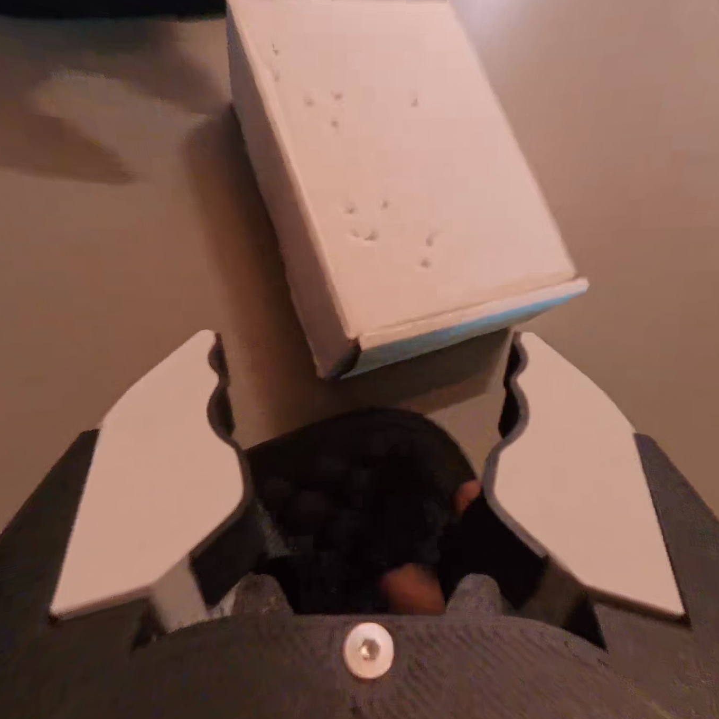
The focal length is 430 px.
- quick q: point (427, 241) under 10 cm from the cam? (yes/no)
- No.
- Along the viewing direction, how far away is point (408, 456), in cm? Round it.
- Approx. 18 cm.
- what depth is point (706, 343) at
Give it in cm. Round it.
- Approx. 25 cm.
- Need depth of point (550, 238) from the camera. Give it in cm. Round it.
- Approx. 18 cm.
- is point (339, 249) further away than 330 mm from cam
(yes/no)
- No.
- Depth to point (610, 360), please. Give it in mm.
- Approx. 235 mm.
